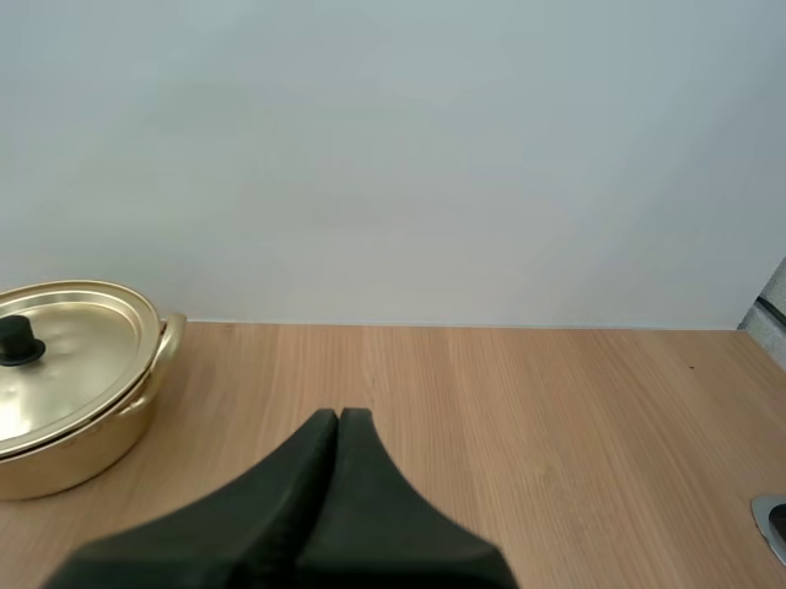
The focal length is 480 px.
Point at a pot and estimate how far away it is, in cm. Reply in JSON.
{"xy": [89, 352], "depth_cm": 32.8}
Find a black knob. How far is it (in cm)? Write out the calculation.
Pixel: (20, 349)
Opposite edges: (22, 315), (22, 363)
Apparent size = 363 − 315 = 48 px
Actual size ≈ 3.2 cm
Distance from the camera = focal length × actual size ÷ apparent size = 480 × 3.2 ÷ 48 = 32.0 cm
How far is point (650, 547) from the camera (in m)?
0.322
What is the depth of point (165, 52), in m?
0.317
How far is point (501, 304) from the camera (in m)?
0.475
